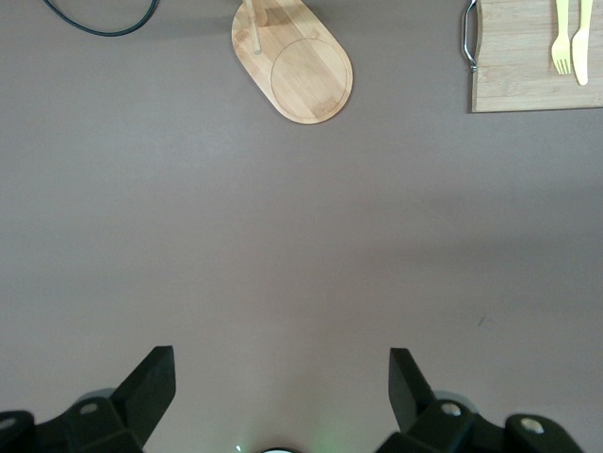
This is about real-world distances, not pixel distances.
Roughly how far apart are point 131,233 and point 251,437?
45.1cm

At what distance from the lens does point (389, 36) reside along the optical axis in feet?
1.862

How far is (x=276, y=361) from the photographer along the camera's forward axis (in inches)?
26.63

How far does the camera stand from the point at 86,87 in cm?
59.5

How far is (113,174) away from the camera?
620 mm

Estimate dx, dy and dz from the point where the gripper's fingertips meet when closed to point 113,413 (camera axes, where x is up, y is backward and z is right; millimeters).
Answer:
(10, 61, -44)

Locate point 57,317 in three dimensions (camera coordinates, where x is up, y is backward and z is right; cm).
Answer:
(-16.1, -67.2, -46.0)

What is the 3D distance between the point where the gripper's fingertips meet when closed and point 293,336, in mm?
519

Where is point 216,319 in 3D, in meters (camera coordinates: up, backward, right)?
(-0.162, -0.664, -0.161)

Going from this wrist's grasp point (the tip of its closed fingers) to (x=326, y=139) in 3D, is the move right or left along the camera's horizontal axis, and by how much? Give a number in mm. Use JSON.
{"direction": "right", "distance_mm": 46}

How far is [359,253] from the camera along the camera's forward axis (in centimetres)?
63.3

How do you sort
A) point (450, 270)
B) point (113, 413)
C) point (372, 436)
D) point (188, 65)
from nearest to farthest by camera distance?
1. point (113, 413)
2. point (188, 65)
3. point (450, 270)
4. point (372, 436)

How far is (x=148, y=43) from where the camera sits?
0.580 meters

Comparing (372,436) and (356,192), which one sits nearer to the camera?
(356,192)

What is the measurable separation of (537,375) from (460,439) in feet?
2.383

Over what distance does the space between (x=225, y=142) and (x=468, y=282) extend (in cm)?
48.3

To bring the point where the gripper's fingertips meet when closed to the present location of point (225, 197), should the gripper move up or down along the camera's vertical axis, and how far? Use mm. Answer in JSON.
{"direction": "up", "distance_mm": 118}

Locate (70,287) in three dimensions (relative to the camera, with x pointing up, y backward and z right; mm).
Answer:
(-103, -661, -427)

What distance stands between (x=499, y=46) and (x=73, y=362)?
91.8 cm

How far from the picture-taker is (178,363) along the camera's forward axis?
683 mm

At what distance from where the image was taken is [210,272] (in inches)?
25.50

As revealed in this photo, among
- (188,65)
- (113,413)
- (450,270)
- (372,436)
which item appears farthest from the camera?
(372,436)

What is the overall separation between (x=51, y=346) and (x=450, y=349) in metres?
0.745

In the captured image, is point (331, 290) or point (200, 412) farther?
point (200, 412)

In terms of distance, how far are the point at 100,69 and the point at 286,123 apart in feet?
1.035

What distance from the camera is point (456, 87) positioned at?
0.579m

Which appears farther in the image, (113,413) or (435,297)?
(435,297)
